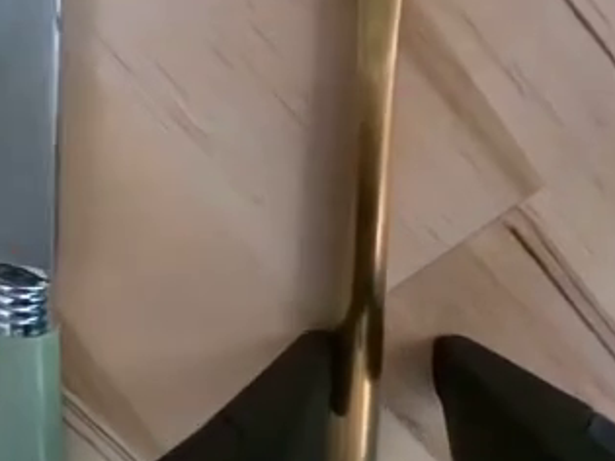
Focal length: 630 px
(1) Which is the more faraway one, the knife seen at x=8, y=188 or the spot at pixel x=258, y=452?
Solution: the knife seen at x=8, y=188
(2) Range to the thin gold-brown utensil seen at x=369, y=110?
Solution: about 8.3 cm
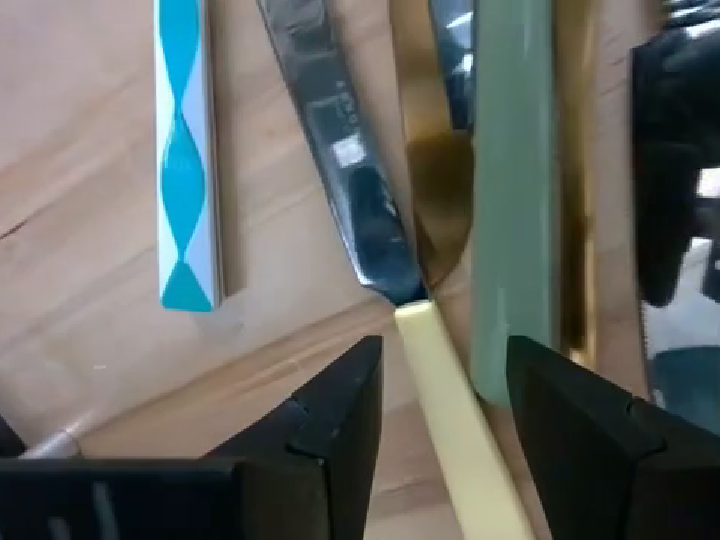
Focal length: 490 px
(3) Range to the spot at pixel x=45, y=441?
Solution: about 16.7 cm
